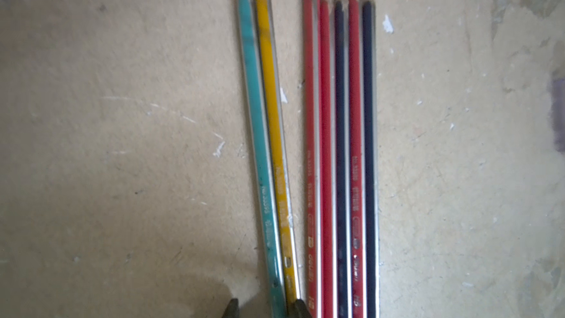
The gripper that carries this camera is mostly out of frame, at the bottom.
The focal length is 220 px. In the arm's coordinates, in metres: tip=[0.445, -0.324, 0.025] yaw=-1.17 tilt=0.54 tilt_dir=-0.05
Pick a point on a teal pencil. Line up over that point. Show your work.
Teal pencil: at (251, 61)
Spot straight below the gripper: (262, 305)
Offset right in the picture ≈ -0.006 m
Offset up in the picture ≈ 0.103 m
Picture right, in the arm's axes = (cos(yaw), sin(yaw)) = (cos(-1.17), sin(-1.17)) = (0.390, -0.921)
Picture up, in the arm's axes = (-sin(yaw), cos(yaw)) = (0.921, 0.390)
Move = offset right × picture right + offset up × picture up = -0.006 × (0.390, -0.921) + 0.103 × (0.921, 0.390) = (0.093, 0.046) m
Goal = tip + move = (0.445, -0.324) + (0.093, 0.046) = (0.538, -0.278) m
Length of the move = √(0.093² + 0.046²) = 0.104 m
Lined up before the move (within 0.02 m)? 0.104 ≥ 0.02, so no
